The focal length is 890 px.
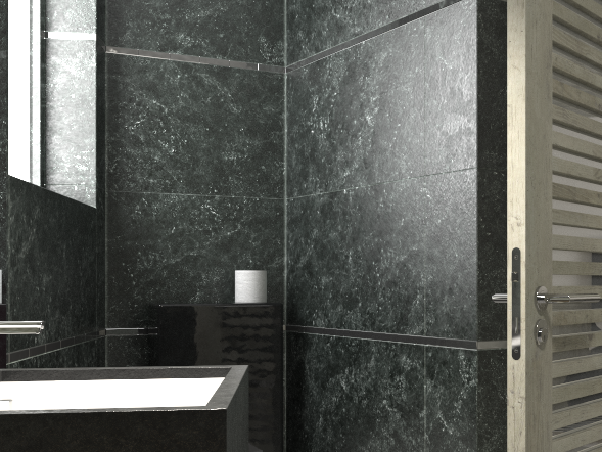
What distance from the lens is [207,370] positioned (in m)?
2.26

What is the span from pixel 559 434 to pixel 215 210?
2.04m

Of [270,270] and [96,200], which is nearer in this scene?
[96,200]

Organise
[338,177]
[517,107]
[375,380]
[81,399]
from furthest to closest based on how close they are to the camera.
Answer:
1. [338,177]
2. [375,380]
3. [81,399]
4. [517,107]

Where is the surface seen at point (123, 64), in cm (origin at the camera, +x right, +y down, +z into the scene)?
(-69, -64, 380)

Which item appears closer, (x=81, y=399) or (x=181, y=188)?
(x=81, y=399)

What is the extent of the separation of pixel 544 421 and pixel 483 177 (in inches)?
36.7

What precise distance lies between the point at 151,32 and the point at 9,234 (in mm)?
1572

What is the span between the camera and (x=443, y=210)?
2944 mm

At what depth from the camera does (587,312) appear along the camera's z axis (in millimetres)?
2322

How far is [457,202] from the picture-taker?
113 inches

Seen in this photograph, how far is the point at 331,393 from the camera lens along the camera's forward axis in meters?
3.57

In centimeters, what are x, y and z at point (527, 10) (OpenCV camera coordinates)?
(54, -52, 212)

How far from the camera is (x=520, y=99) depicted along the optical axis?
83.0 inches

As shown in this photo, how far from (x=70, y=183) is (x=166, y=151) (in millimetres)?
431

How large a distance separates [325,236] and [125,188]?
0.82 m

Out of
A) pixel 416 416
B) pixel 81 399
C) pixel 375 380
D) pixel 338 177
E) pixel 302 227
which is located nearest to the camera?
pixel 81 399

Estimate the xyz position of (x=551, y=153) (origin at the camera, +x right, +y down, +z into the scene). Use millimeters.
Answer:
(625, -184, 2190)

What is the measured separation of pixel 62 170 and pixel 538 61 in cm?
205

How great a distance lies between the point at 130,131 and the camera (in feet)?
12.4

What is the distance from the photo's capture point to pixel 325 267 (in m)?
3.65

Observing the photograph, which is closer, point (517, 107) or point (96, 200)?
point (517, 107)

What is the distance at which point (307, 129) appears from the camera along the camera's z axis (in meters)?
3.82
